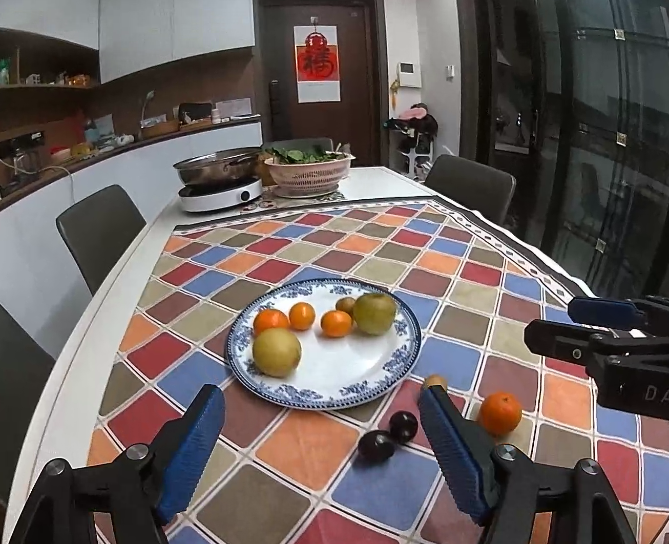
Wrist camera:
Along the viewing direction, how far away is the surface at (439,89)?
75.1 inches
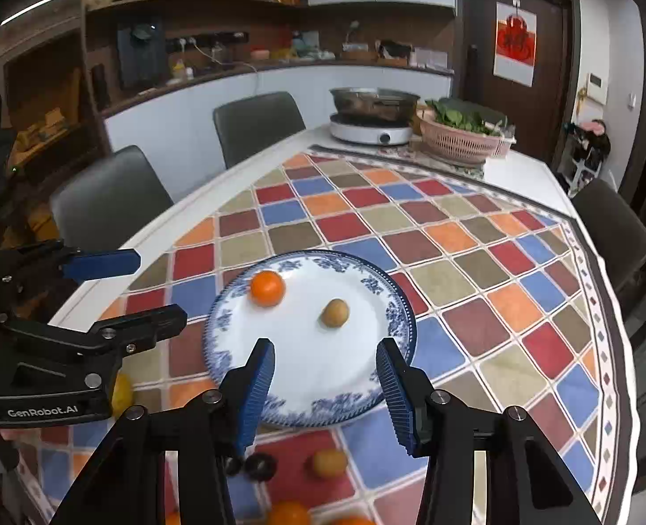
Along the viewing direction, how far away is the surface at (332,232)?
15.8 inches
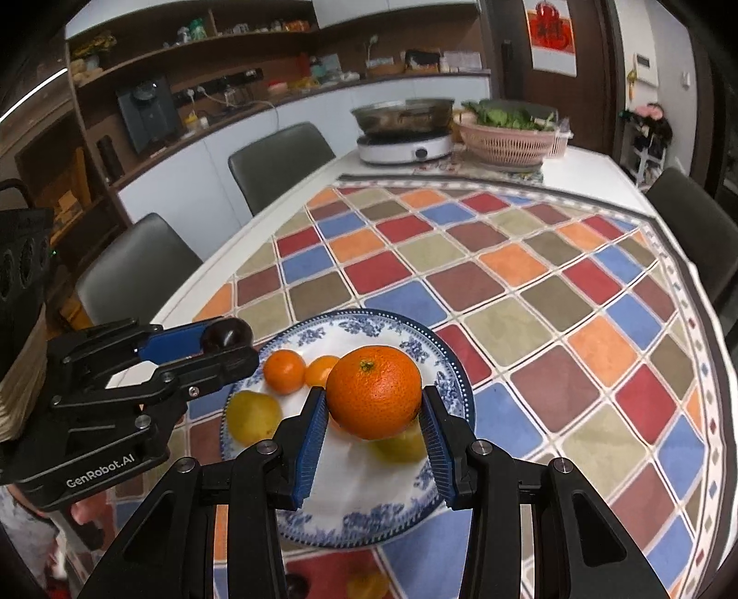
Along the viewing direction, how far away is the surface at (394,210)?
17.5 inches
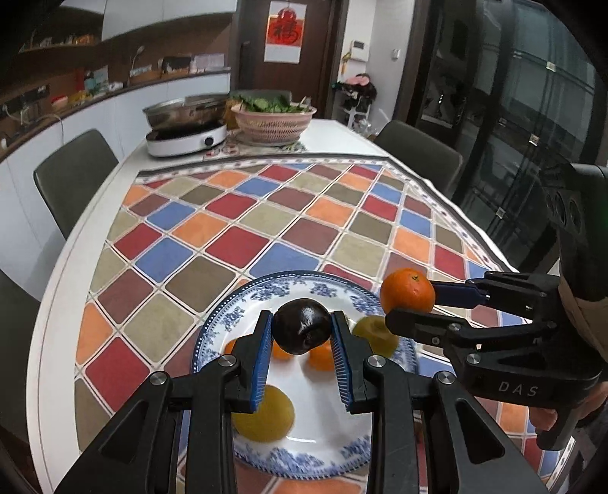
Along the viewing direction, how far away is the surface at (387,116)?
62.4 inches
